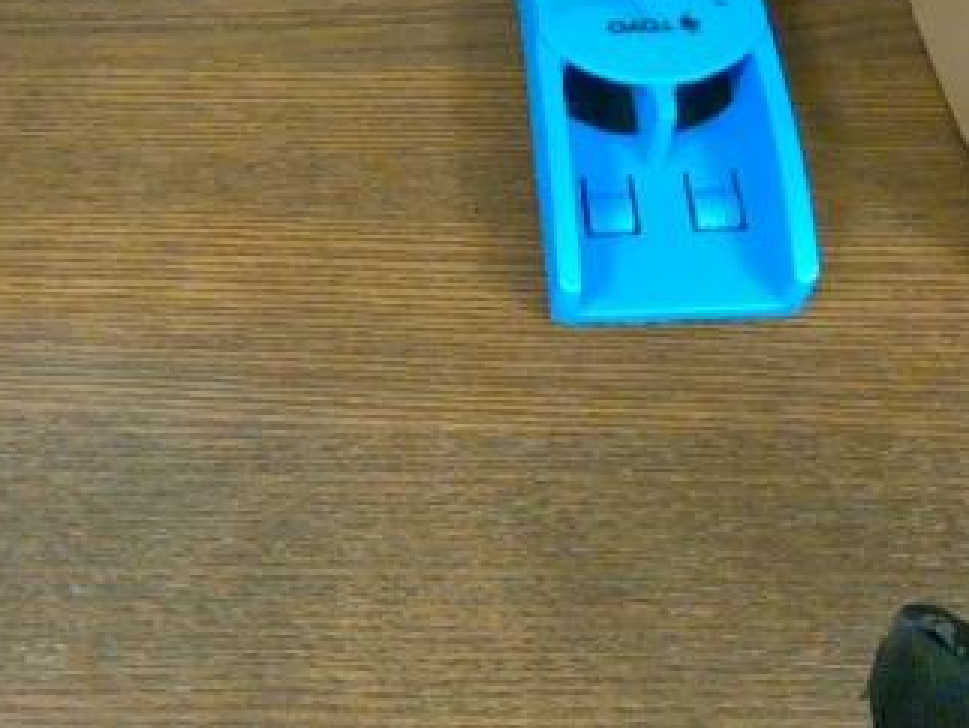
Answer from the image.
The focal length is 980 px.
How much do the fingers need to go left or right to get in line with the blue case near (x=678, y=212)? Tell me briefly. 5.7 centimetres to the right, more or less.
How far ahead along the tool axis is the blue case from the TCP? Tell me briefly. About 12.4 centimetres.
